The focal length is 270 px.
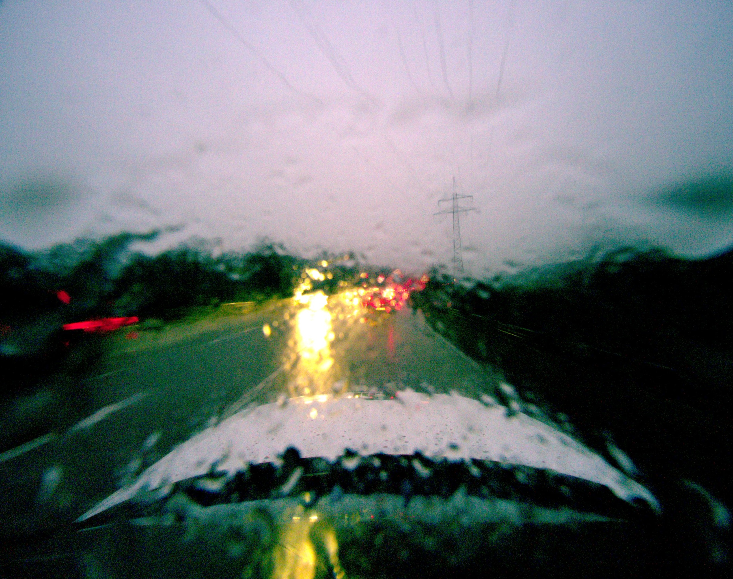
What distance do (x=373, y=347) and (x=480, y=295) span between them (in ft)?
36.3

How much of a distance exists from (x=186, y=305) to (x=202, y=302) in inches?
46.6

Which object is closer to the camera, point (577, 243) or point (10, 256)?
point (577, 243)

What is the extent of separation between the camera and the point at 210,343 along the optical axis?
27.0 feet

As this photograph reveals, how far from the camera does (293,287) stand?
3128cm

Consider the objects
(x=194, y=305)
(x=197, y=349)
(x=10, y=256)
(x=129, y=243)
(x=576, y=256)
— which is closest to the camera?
(x=197, y=349)

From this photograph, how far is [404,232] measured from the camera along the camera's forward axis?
65.7 feet

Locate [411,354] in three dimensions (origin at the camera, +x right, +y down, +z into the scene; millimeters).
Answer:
(941, 1538, 6435)

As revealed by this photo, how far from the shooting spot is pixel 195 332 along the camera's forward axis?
32.1 feet

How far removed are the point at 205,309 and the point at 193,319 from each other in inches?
52.7

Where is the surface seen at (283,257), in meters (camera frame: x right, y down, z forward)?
(-11.92, -4.03, 37.12)

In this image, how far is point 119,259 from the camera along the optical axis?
30.5 m

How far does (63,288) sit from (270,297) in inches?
611

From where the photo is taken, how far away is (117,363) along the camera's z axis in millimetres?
5977

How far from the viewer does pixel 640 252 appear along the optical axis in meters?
7.53

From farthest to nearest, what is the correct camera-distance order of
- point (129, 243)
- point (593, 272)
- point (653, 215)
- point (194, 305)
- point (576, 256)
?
point (129, 243), point (194, 305), point (576, 256), point (653, 215), point (593, 272)

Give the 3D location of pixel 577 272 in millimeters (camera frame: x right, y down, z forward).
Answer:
(7961, -579, 10623)

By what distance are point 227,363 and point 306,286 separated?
31452 millimetres

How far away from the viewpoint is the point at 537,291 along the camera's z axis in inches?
485

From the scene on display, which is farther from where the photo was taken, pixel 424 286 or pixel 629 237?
pixel 424 286

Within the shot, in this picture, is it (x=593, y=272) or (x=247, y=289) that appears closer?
(x=593, y=272)

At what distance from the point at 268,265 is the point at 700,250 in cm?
3846

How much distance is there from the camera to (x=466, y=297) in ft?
72.1
